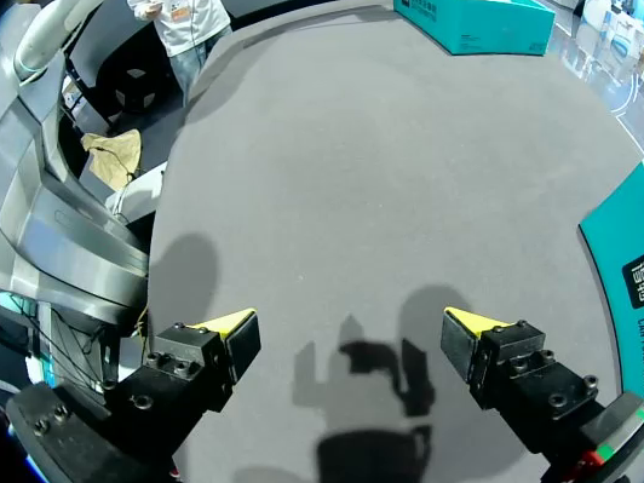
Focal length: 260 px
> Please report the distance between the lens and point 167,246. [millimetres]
349 millimetres
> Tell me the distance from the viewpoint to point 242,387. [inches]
9.7 inches
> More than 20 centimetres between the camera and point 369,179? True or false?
True
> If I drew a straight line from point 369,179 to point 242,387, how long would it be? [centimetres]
28.9 centimetres
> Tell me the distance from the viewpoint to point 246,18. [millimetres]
1625 millimetres
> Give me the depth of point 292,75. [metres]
0.443 metres
